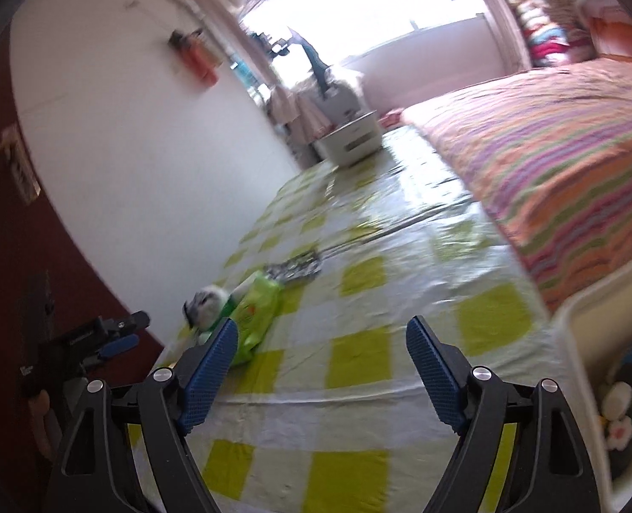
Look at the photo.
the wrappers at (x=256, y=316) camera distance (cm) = 29
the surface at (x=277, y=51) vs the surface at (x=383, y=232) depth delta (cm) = 115
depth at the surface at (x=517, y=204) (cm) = 25
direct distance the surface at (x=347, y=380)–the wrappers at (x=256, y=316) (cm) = 14
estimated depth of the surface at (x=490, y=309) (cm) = 16
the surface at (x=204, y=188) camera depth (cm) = 91
